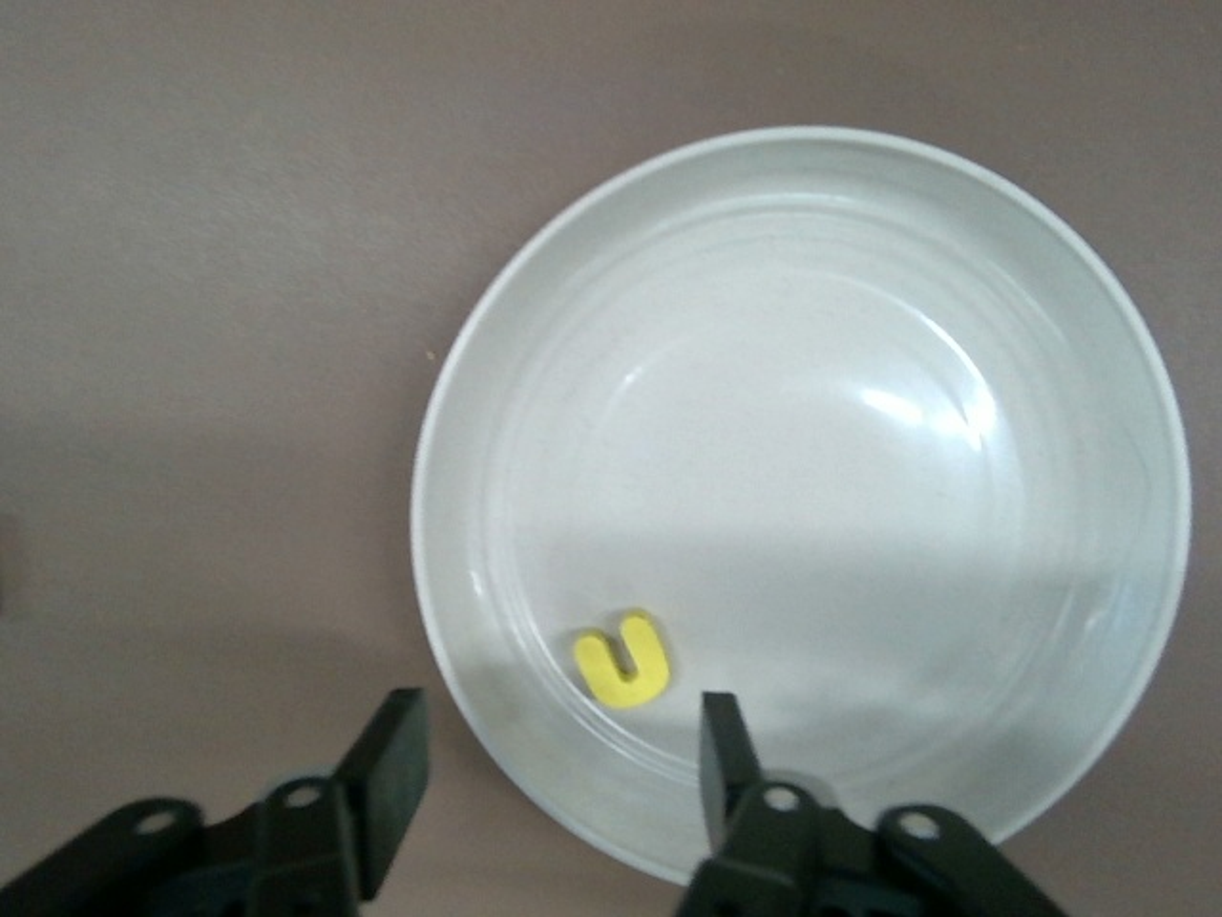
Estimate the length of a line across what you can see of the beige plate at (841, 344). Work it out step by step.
Real span ≈ 19.8 cm
Edges: (412, 547), (1184, 445)
Apparent span = sqrt((1184 - 412)^2 + (547 - 445)^2) = 779 px
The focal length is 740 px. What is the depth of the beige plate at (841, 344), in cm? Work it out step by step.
Depth = focal length * real span / apparent span = 740 * 19.8 / 779 = 18.8 cm
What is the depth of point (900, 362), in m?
0.202
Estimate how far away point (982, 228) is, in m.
0.188
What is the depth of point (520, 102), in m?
0.205
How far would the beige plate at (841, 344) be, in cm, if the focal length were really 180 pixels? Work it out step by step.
Depth = focal length * real span / apparent span = 180 * 19.8 / 779 = 4.6 cm
